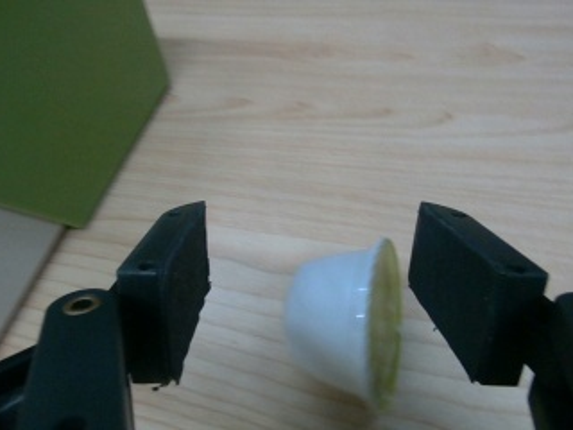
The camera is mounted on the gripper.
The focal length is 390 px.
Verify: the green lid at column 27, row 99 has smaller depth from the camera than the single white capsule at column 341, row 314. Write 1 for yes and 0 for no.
0

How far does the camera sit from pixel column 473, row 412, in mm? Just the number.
131

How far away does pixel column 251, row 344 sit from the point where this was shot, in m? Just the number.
0.149

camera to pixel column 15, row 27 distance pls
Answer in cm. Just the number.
13.5

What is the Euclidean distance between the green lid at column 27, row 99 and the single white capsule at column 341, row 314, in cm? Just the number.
13.9

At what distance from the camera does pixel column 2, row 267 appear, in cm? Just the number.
14.9

